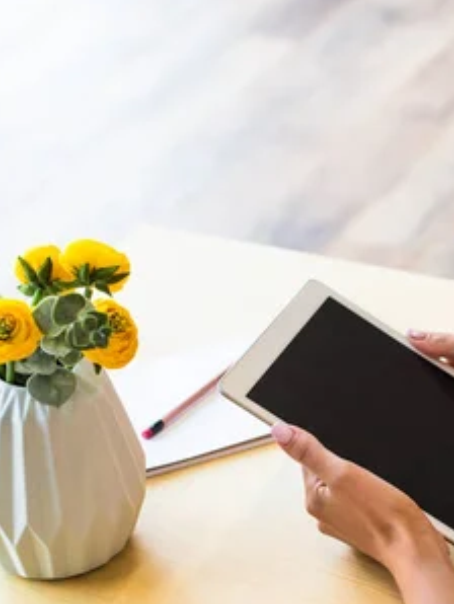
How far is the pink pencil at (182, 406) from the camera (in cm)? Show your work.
Opposite edges: (141, 436), (226, 372)
Actual size across the line of sight ≈ 8.5 cm
Size in pixels = √((226 − 141)² + (436 − 372)²) = 106 px
Focal length ≈ 1420 px
Depth = focal length × actual size / size in pixels = 1420 × 8.5 / 106 = 113.9 cm
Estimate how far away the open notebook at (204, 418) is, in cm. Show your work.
Opposite edges: (113, 381), (248, 340)
Actual size across the line of sight ≈ 11.4 cm
Size in pixels = √((248 − 113)² + (381 − 340)²) = 141 px
Depth = focal length × actual size / size in pixels = 1420 × 11.4 / 141 = 114.8 cm
